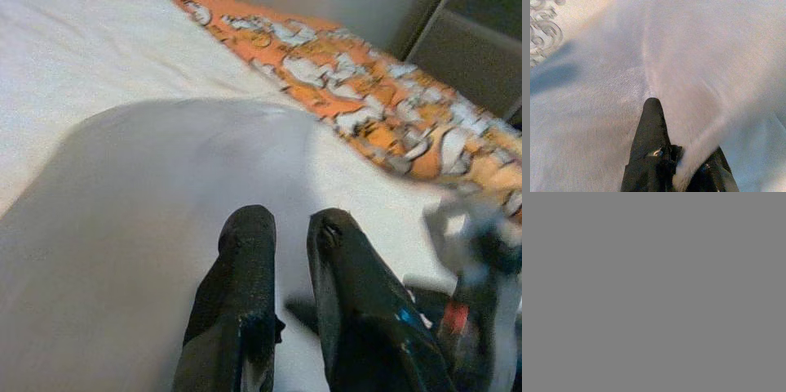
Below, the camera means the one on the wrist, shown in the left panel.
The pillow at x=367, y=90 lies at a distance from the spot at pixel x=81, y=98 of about 71.0 cm.
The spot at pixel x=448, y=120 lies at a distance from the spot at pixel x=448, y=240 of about 80.1 cm.
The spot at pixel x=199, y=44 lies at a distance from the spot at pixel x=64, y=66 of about 35.3 cm.
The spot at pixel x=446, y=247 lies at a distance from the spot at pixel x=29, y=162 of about 41.5 cm.
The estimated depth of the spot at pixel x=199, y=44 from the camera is 80.6 cm.
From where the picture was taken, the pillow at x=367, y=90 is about 90.8 cm away.
